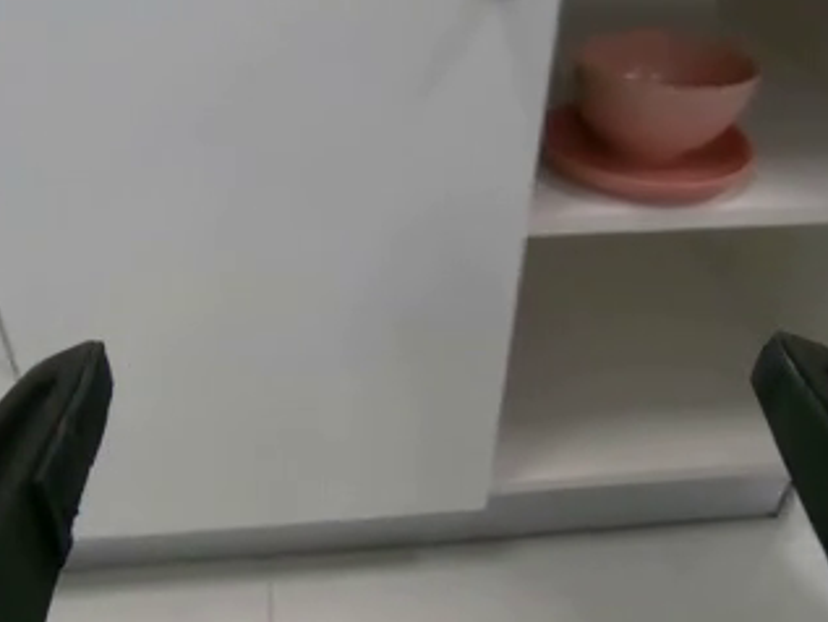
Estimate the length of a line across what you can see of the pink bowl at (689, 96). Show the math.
Real size ≈ 12.6 cm
Opposite edges: (581, 96), (750, 96)
Size in the image = 750 - 581 = 169 px
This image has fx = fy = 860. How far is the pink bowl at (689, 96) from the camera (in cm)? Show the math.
Depth = focal length × real size / size in the image = 860 × 12.6 / 169 = 64.1 cm
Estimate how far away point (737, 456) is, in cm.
84.8
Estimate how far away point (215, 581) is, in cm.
87.2
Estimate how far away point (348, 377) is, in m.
0.69
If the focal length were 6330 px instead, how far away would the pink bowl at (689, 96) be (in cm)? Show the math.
Depth = focal length × real size / size in the image = 6330 × 12.6 / 169 = 471.9 cm
